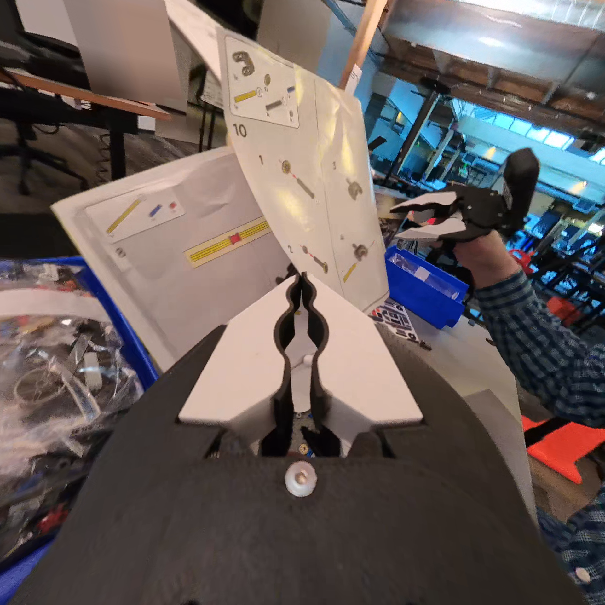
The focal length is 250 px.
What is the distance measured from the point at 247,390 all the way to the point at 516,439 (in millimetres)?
660

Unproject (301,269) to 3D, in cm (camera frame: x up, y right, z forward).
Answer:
(2.0, -0.1, 15.5)

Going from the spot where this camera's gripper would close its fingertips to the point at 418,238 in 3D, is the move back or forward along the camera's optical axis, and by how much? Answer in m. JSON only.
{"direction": "forward", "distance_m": 0.249}

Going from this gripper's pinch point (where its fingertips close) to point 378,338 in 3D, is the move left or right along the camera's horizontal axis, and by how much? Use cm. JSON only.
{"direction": "right", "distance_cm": 2.6}

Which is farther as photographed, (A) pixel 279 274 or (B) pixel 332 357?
(A) pixel 279 274

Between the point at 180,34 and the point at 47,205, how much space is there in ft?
7.247

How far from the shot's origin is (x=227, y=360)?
0.263 feet

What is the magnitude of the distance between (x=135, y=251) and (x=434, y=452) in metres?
0.196

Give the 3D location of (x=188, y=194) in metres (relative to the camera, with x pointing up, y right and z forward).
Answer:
(0.077, -0.081, 0.181)

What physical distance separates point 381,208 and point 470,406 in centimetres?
50.4

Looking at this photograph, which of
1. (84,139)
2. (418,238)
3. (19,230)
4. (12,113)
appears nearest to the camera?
(418,238)

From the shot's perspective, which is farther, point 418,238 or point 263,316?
point 418,238

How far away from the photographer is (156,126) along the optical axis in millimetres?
4160

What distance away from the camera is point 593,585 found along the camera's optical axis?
28.0 centimetres

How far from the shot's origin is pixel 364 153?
0.216m

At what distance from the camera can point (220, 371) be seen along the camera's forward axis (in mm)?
76

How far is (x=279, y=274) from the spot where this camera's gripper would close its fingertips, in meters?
0.070

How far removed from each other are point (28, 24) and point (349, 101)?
14.925 feet

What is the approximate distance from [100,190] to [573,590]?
0.794 ft

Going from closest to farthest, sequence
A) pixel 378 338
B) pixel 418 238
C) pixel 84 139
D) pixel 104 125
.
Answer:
pixel 378 338 → pixel 418 238 → pixel 104 125 → pixel 84 139

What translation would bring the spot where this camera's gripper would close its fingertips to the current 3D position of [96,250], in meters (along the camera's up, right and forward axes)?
(0.019, -0.140, 0.020)

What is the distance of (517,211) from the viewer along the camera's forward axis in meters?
0.371

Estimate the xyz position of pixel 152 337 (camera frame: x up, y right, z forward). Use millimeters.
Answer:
(-27, -114, 194)

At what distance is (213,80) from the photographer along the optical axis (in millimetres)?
1523

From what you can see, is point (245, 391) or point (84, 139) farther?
point (84, 139)

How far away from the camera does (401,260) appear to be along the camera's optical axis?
899 mm

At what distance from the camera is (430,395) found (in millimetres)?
69
